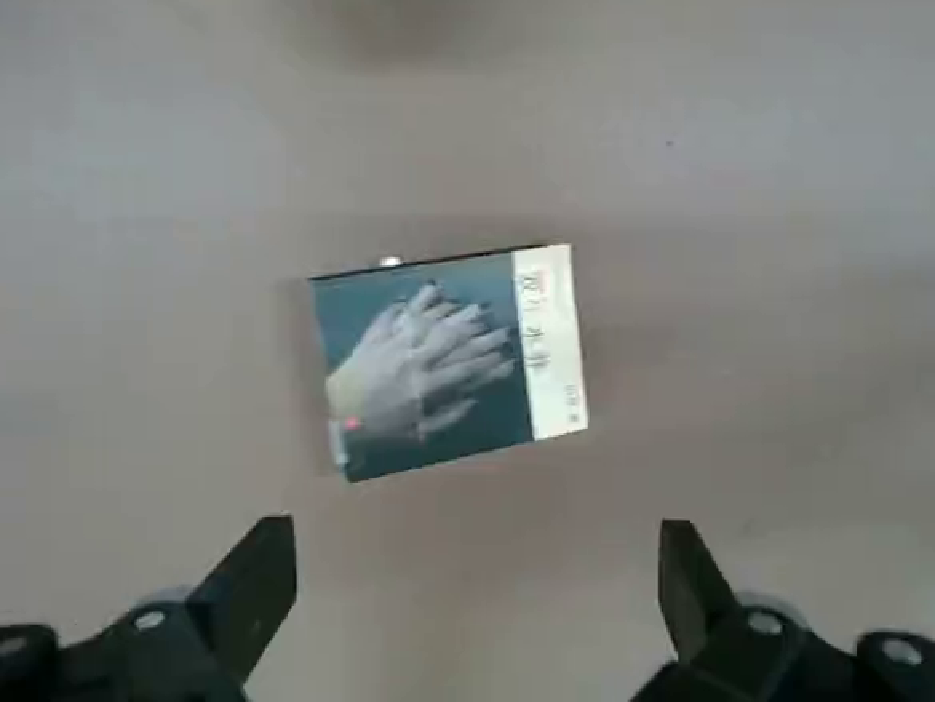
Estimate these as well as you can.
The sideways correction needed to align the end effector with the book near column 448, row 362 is 0.05 metres to the left.
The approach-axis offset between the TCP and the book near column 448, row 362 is 0.34 metres.
